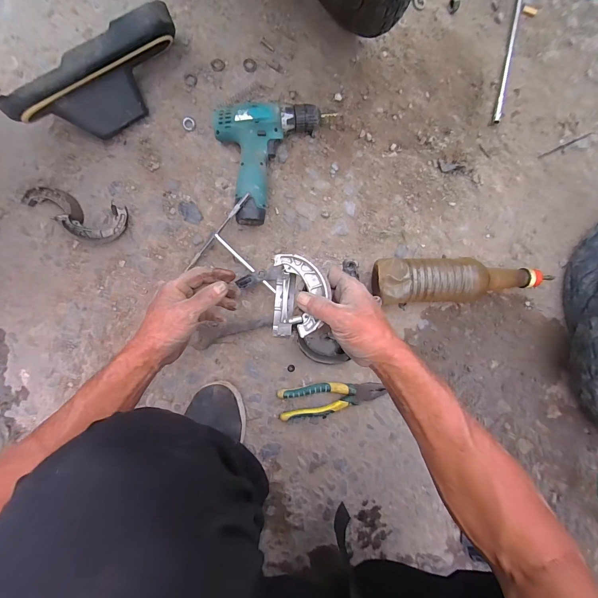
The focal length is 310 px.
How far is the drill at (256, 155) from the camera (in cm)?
52.2
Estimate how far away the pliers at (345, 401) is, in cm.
53.3
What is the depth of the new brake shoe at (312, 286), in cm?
36.7
